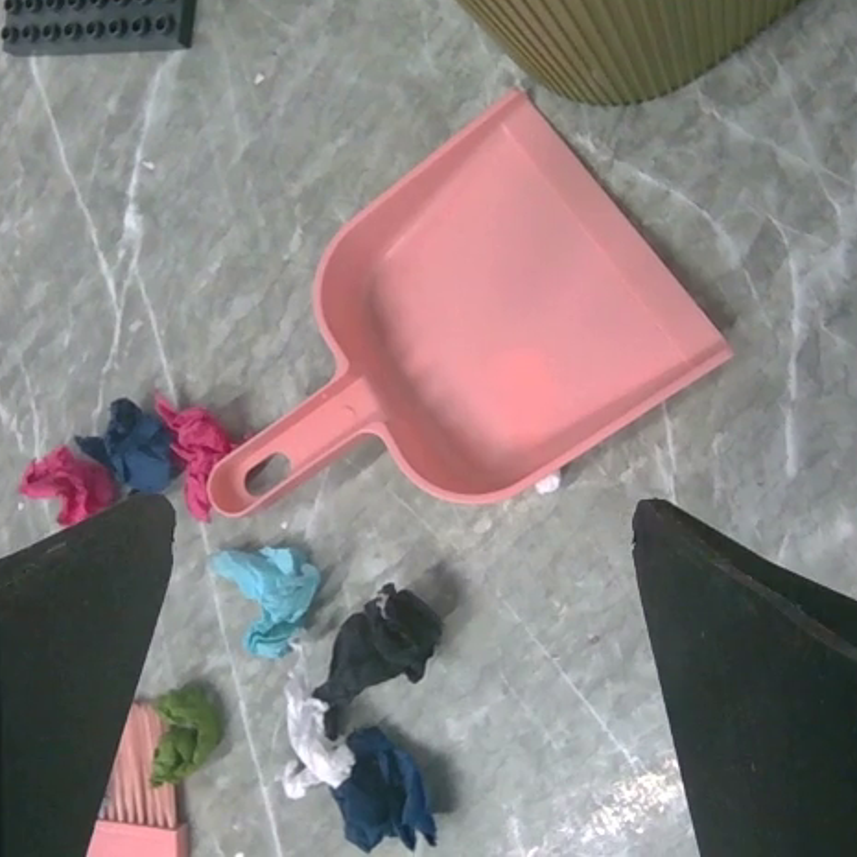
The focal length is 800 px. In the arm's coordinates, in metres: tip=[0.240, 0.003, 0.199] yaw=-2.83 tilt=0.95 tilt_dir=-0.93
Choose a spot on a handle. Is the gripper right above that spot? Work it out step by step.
Handle: at (328, 422)
Spot straight below the gripper: (614, 461)
Error right in the image ≈ -0.113 m
Error up in the image ≈ 0.015 m
Image right, in the arm's axes = (cos(yaw), sin(yaw)) = (cos(-2.83), sin(-2.83)) = (-0.952, -0.307)
Image up, in the arm's axes = (-sin(yaw), cos(yaw)) = (0.307, -0.952)
Move = error right · image right + error up · image up = -0.113 · (-0.952, -0.307) + 0.015 · (0.307, -0.952) = (0.112, 0.020) m
New position = tip + move = (0.240, 0.003) + (0.112, 0.020) = (0.352, 0.023) m
Distance to move = √(0.112² + 0.020²) = 0.114 m
Lined up (within 0.02 m)? 0.114 ≥ 0.02, so no
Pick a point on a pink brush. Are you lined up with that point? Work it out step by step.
Pink brush: at (144, 802)
Spot straight below the gripper: (614, 461)
Error right in the image ≈ -0.243 m
Error up in the image ≈ -0.183 m
Image right, in the arm's axes = (cos(yaw), sin(yaw)) = (cos(-2.83), sin(-2.83)) = (-0.952, -0.307)
Image up, in the arm's axes = (-sin(yaw), cos(yaw)) = (0.307, -0.952)
Move = error right · image right + error up · image up = -0.243 · (-0.952, -0.307) + (-0.183) · (0.307, -0.952) = (0.175, 0.249) m
New position = tip + move = (0.240, 0.003) + (0.175, 0.249) = (0.415, 0.252) m
Distance to move = √(0.175² + 0.249²) = 0.304 m
Lined up (within 0.02 m)? 0.304 ≥ 0.02, so no
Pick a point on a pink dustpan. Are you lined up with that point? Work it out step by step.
Pink dustpan: at (513, 323)
Spot straight below the gripper: (614, 461)
Error right in the image ≈ -0.041 m
Error up in the image ≈ 0.057 m
Image right, in the arm's axes = (cos(yaw), sin(yaw)) = (cos(-2.83), sin(-2.83)) = (-0.952, -0.307)
Image up, in the arm's axes = (-sin(yaw), cos(yaw)) = (0.307, -0.952)
Move = error right · image right + error up · image up = -0.041 · (-0.952, -0.307) + 0.057 · (0.307, -0.952) = (0.057, -0.042) m
New position = tip + move = (0.240, 0.003) + (0.057, -0.042) = (0.297, -0.039) m
Distance to move = √(0.057² + (-0.042)²) = 0.071 m
Lined up (within 0.02 m)? 0.071 ≥ 0.02, so no
